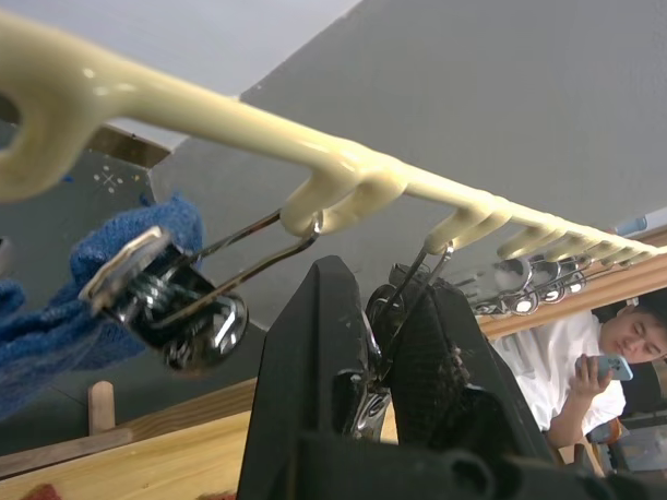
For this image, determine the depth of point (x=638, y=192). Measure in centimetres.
Its depth is about 41.8 cm.
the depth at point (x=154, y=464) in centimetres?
I'd say 26.3 cm.
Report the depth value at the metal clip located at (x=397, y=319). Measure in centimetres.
The depth is 8.4 cm.
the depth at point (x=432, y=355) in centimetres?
The camera is 7.2 cm from point (x=432, y=355).
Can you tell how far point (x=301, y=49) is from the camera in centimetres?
68.5 cm.
